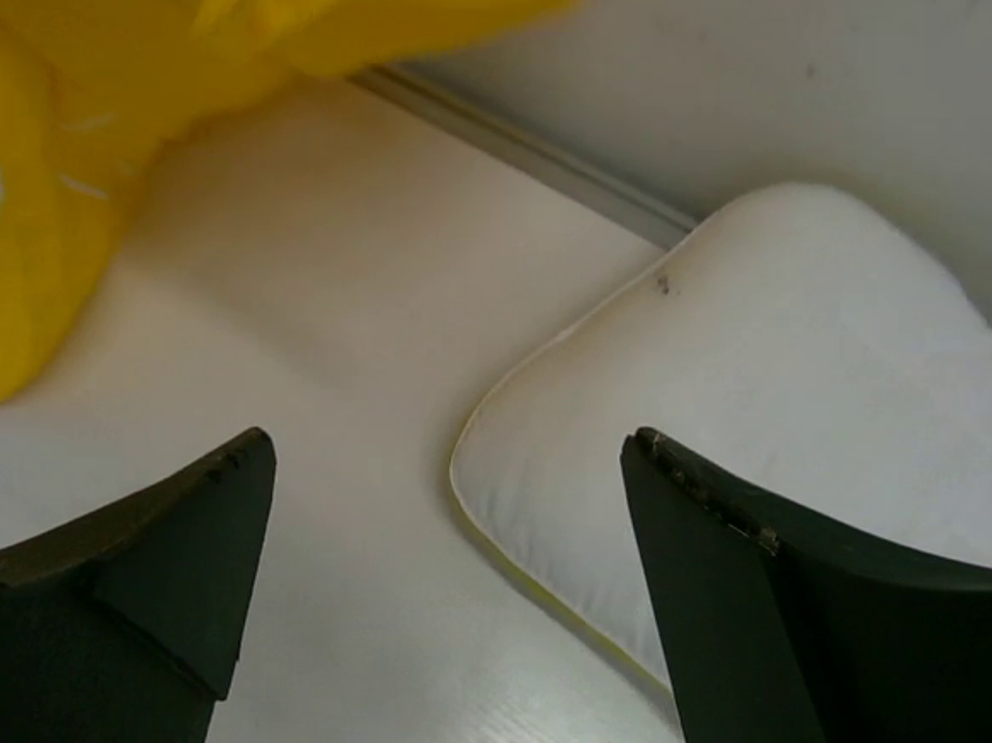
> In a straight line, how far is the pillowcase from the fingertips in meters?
0.323 metres
